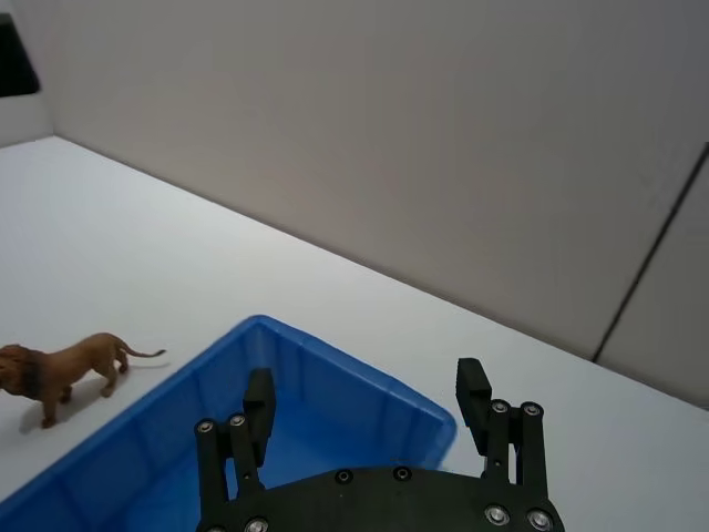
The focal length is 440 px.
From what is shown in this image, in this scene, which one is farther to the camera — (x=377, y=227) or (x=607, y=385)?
(x=377, y=227)

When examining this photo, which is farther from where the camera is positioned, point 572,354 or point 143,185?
point 143,185

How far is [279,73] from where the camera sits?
0.490m

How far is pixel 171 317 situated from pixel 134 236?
0.553 feet

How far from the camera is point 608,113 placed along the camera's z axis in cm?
33.2

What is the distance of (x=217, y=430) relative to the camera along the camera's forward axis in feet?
0.477

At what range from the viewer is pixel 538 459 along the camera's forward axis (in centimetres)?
13.6

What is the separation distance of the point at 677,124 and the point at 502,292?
20.9cm

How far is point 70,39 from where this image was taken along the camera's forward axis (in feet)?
2.207

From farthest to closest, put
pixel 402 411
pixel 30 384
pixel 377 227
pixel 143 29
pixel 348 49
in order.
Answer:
pixel 143 29 → pixel 377 227 → pixel 348 49 → pixel 30 384 → pixel 402 411

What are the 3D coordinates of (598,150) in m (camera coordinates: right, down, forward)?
(0.198, -0.093, 0.347)

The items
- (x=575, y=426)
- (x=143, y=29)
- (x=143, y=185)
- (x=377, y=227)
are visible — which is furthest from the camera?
(x=143, y=185)

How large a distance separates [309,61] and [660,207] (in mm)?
358

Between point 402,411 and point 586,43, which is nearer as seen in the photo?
point 402,411

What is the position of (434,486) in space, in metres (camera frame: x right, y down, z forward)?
(0.021, 0.057, 0.112)

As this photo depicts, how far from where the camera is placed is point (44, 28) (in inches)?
27.43

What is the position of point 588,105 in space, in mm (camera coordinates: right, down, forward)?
(185, -125, 338)

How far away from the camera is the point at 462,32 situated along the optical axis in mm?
367

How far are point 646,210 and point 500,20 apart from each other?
0.629ft

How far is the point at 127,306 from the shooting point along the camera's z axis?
0.454 m

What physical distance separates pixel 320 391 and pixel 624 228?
283mm

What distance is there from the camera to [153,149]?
2.241ft

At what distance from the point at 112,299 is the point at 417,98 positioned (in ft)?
1.232
